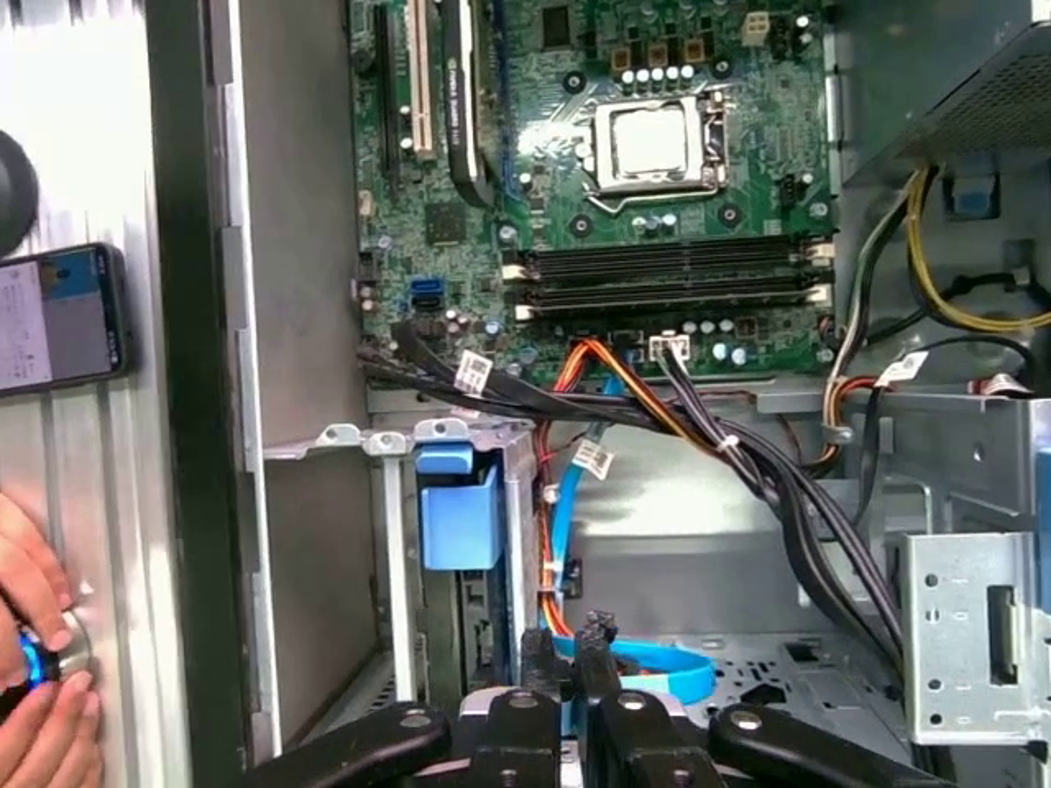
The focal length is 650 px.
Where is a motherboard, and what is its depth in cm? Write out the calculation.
Position in the image: (582, 168)
Endpoints: (358, 192), (831, 192)
Span in pixels = 831 - 358 = 473 px
True span ≈ 24.2 cm
Distance = focal length * true span / span in pixels = 650 * 24.2 / 473 = 33.3 cm
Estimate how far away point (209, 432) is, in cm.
19.5
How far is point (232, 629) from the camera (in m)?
0.196
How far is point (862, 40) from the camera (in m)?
0.298
